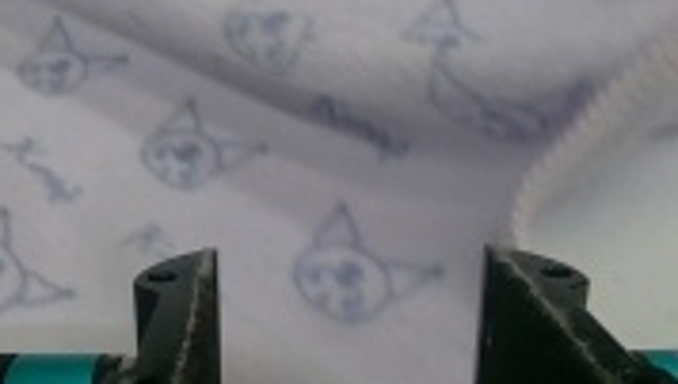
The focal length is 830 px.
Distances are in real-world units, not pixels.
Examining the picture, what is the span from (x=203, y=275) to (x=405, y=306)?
0.077 metres

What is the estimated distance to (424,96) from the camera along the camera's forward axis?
0.588ft

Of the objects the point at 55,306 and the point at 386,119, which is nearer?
the point at 55,306

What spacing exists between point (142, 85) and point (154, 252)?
4.7 centimetres

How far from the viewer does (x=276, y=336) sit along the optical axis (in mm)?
156

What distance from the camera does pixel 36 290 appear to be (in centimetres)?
16.2

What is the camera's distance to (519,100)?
0.583 ft

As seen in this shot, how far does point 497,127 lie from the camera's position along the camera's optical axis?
17.9cm

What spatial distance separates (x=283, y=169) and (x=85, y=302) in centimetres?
5.2

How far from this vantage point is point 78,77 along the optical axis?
0.198 m

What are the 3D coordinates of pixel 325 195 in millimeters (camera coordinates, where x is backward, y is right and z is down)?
(-180, -3, 1)

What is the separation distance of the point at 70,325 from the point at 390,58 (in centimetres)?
8.6

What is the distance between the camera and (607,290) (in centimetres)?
17.0

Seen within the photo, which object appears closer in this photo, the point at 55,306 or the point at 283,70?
the point at 55,306

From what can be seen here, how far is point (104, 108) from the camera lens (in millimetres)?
194

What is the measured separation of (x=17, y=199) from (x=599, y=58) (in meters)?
0.125

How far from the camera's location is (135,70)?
0.197 metres

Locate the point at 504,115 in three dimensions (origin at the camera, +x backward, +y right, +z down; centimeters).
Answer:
(-17.8, 3.4, -1.5)

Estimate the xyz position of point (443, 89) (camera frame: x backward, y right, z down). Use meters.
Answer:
(-0.178, 0.021, -0.021)
